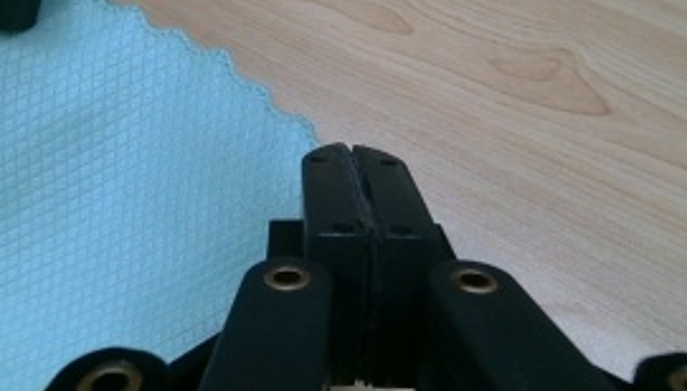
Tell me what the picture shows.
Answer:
A closed black gripper is held over a light wood-grain surface, with a light blue textured cloth lying on the left.
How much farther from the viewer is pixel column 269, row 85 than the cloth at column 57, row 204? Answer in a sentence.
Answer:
Pixel column 269, row 85 is farther by 6.3 cm.
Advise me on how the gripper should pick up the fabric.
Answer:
Pinch the fabric gently near its scalloped edge and lift it slowly.
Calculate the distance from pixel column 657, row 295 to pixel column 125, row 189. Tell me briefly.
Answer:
Looks like 13.1 cm.
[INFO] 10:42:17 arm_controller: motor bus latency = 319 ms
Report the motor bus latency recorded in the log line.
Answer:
The recorded motor bus latency is 319 ms.
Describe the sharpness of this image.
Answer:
Slightly soft and low-resolution.
